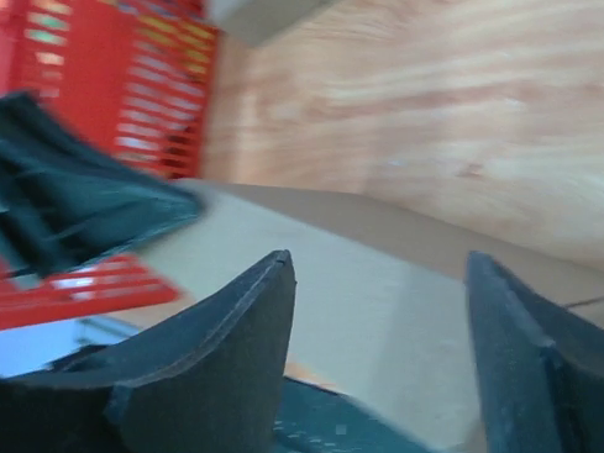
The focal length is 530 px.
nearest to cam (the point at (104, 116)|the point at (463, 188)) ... the point at (463, 188)
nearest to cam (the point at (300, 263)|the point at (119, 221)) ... the point at (300, 263)
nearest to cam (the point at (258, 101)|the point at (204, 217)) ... the point at (204, 217)
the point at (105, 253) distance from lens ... 33 cm
